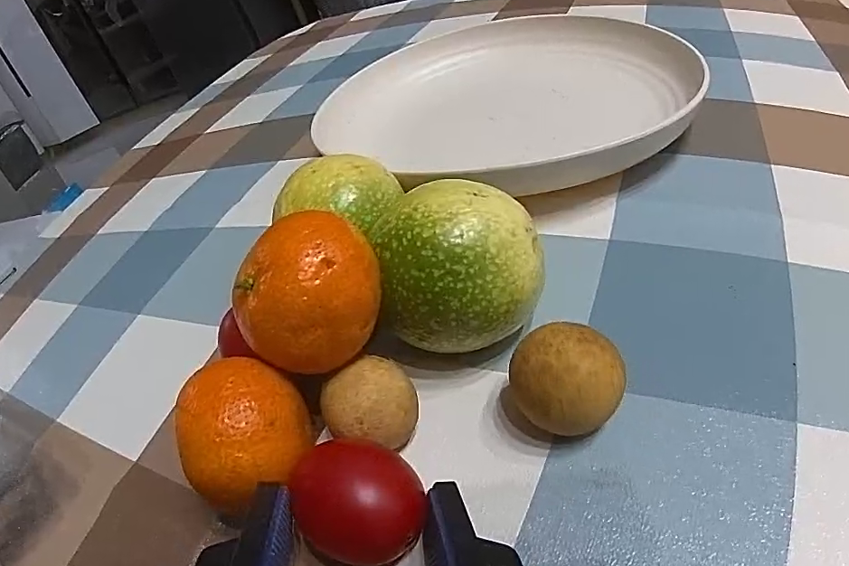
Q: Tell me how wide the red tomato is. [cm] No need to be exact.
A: Approximately 3 cm.
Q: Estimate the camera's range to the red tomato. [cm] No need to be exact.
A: 11 cm.
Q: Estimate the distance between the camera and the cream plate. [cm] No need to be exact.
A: Around 17 cm.
